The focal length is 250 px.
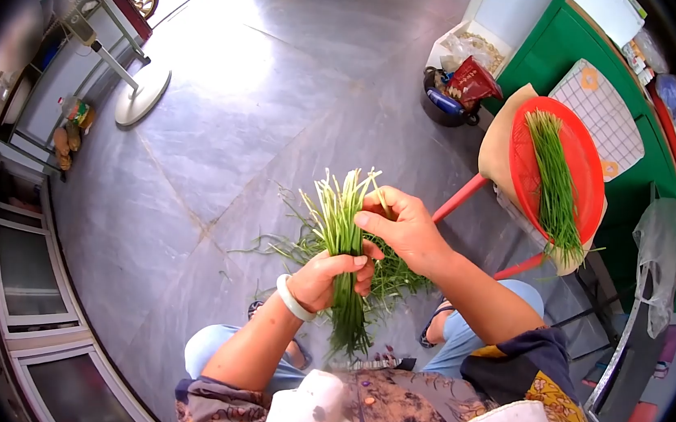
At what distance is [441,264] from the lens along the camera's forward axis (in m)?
0.265

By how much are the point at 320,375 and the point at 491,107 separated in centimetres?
98.6

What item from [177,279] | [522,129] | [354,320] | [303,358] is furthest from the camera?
[177,279]

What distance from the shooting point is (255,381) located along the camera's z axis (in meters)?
0.251

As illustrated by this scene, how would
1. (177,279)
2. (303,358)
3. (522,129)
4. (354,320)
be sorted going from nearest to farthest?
(354,320)
(522,129)
(303,358)
(177,279)

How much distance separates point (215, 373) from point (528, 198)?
0.634 meters

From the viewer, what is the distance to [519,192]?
39.3cm

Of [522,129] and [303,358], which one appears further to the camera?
[303,358]

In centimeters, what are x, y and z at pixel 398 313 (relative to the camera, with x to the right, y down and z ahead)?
(19.0, 31.9, 71.5)

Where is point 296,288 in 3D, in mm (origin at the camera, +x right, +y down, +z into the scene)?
(-52, 98, 302)

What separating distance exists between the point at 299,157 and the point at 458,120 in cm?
56.5

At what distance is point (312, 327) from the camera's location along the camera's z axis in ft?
2.346

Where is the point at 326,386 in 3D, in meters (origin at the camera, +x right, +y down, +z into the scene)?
(-0.011, 0.174, 0.204)

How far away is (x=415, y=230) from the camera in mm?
271

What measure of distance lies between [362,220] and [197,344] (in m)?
0.325

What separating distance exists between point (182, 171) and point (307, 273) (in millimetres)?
820

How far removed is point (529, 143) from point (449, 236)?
17.63 inches

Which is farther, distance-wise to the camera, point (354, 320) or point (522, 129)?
point (522, 129)

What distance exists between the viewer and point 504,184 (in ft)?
1.474

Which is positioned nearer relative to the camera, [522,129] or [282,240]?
[522,129]

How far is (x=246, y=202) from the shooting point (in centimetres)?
79.3

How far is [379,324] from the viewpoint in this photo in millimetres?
713

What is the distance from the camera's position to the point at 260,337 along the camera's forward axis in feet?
0.911
